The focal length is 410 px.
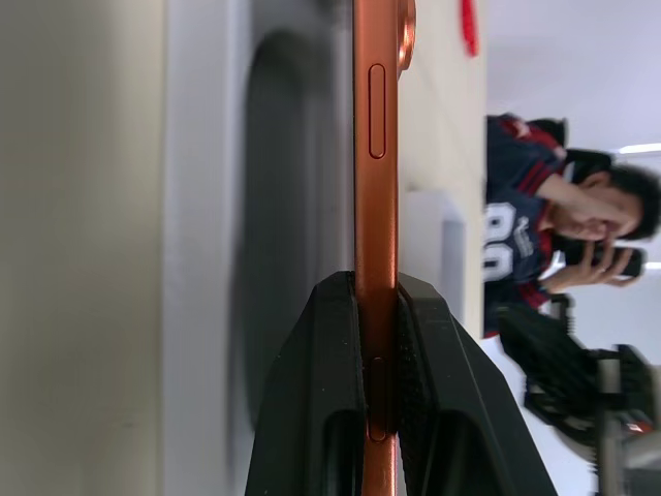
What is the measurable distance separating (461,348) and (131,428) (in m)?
0.07

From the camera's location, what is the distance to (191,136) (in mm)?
96

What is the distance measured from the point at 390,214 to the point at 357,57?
31mm

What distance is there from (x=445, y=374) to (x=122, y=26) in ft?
0.30

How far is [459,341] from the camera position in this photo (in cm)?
6.7

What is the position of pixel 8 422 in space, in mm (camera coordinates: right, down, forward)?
(-54, 29, 67)

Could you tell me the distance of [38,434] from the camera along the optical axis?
0.07m

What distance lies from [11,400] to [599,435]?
242 millimetres

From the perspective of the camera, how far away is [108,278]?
0.08 m

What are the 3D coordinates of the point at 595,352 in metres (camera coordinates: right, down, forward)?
(0.147, 0.058, 0.223)

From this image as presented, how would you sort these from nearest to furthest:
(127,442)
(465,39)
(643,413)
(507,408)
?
(507,408) → (127,442) → (643,413) → (465,39)

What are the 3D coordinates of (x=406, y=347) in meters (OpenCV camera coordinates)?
(0.013, 0.017, 0.070)

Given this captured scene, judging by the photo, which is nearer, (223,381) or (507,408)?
(507,408)

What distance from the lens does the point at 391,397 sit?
0.264 feet

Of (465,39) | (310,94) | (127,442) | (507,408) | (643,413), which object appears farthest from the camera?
(465,39)

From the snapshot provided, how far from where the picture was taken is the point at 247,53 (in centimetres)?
10.8

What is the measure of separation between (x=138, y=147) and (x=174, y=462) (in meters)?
0.07

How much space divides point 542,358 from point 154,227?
19.4cm

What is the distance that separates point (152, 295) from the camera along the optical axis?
0.09 metres

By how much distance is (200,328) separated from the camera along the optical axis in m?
0.10

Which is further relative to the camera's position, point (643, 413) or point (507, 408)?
point (643, 413)

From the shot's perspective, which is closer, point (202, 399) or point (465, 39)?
point (202, 399)

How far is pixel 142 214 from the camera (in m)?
0.09
